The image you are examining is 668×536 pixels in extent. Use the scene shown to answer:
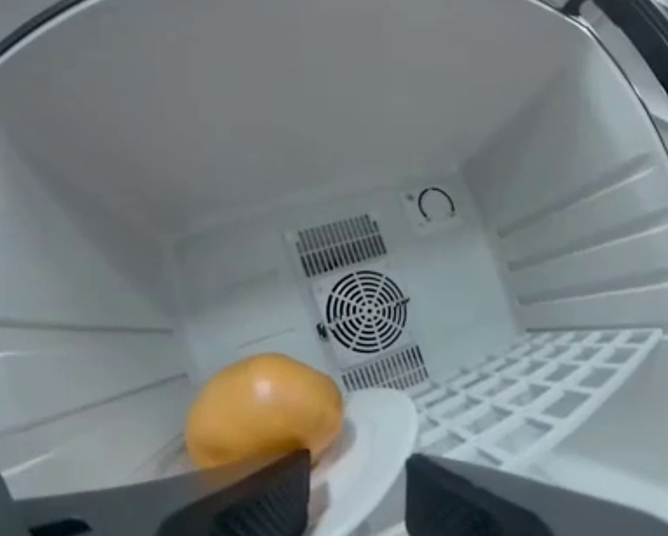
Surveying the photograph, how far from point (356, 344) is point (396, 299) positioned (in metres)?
0.064

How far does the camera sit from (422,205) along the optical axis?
0.300m

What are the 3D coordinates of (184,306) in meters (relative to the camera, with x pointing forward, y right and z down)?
(0.247, -0.151, 0.034)

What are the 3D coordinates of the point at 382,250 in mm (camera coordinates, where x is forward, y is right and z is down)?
(282, 52, -19)

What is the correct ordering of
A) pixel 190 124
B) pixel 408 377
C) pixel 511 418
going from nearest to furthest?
1. pixel 511 418
2. pixel 190 124
3. pixel 408 377

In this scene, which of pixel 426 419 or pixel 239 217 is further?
pixel 239 217

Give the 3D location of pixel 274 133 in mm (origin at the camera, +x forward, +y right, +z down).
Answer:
(178, -41, -93)

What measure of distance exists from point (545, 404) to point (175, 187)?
29.5cm

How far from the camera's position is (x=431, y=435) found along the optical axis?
13.2 centimetres

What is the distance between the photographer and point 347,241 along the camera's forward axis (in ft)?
0.921

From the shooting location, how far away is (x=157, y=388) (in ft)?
0.524

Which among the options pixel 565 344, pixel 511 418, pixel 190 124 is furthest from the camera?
pixel 565 344

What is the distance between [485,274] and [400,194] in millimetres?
139

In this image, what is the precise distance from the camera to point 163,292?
0.226 meters

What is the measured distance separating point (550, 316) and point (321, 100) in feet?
0.950

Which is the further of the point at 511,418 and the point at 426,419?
the point at 426,419

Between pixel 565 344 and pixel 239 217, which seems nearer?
pixel 565 344

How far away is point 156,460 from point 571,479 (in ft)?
1.298

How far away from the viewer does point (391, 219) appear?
0.292 metres

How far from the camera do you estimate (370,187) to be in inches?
11.52

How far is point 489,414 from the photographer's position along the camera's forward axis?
0.428ft

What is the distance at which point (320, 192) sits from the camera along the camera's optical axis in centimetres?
27.9

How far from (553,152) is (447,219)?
0.136 metres
